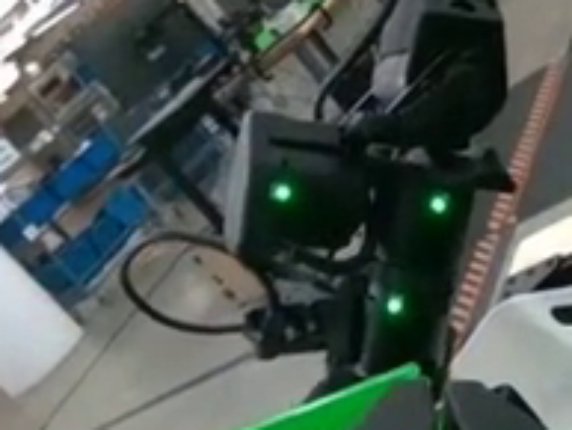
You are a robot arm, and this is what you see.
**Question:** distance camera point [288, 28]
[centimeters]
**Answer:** approx. 440.6 centimeters

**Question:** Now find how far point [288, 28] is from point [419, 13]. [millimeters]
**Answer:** approx. 3984 millimeters

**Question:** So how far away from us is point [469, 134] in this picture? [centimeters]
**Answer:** approx. 49.7 centimeters

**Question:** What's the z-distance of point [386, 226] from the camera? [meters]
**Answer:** approx. 0.514 meters

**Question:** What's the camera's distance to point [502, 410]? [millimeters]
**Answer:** approx. 93 millimeters

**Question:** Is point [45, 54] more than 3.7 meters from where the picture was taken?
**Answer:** yes

